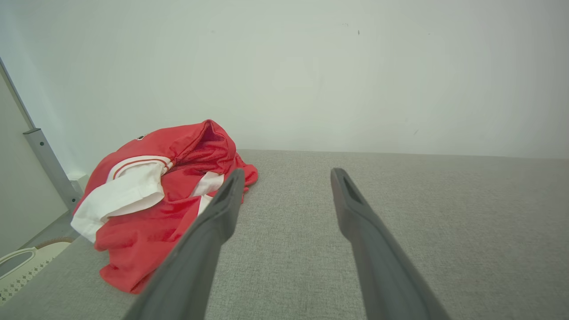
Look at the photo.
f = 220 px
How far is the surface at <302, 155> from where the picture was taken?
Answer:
About 0.453 meters
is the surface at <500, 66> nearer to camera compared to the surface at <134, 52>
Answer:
Yes
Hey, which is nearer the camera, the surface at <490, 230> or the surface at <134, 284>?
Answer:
The surface at <134, 284>
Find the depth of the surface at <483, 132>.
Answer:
About 0.563 meters
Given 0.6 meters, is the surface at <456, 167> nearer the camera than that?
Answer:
Yes
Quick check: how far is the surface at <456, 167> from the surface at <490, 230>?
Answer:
About 0.175 meters
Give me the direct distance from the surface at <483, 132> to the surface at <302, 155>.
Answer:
About 0.522 meters
